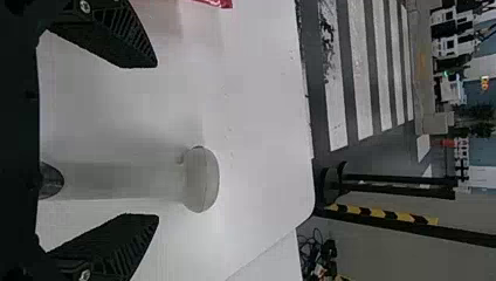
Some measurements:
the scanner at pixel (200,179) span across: 33 mm
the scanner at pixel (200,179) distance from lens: 231 mm
